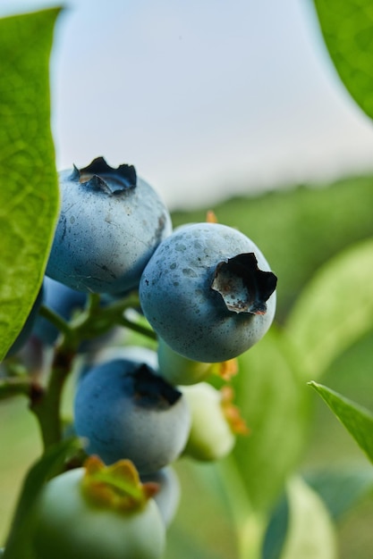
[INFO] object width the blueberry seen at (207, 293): 1.5 cm
